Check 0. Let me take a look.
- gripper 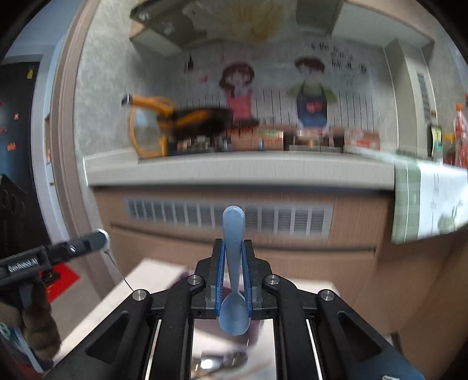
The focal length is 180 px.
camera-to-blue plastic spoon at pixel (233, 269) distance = 0.117 meters
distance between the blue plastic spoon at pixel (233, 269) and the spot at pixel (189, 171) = 0.309 meters
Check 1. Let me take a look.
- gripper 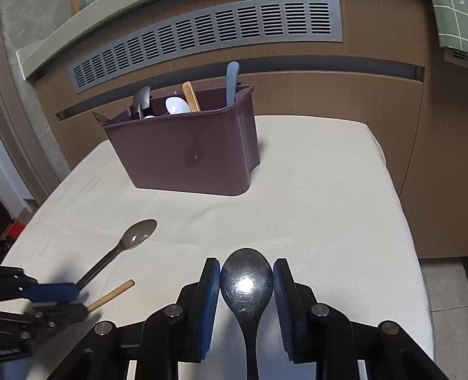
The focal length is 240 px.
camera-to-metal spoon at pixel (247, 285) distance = 0.112 meters
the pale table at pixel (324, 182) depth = 0.258 meters
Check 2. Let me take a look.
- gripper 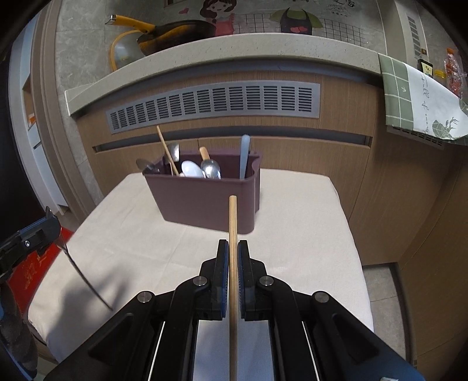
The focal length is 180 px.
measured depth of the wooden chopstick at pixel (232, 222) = 0.130 meters
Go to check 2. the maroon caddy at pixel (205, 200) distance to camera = 0.261 meters
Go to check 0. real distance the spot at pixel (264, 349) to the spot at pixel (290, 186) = 0.341 meters
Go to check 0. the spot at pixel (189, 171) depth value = 0.389 meters
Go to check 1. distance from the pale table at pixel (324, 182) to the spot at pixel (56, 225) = 0.397 meters
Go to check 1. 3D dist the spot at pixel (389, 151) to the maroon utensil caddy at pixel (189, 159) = 0.368 meters
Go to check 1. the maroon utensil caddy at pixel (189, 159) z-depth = 0.251 meters
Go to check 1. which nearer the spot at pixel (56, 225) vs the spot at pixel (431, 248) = The spot at pixel (56, 225)
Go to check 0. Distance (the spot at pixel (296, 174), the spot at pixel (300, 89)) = 0.689 meters
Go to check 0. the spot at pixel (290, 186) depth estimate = 0.364 meters
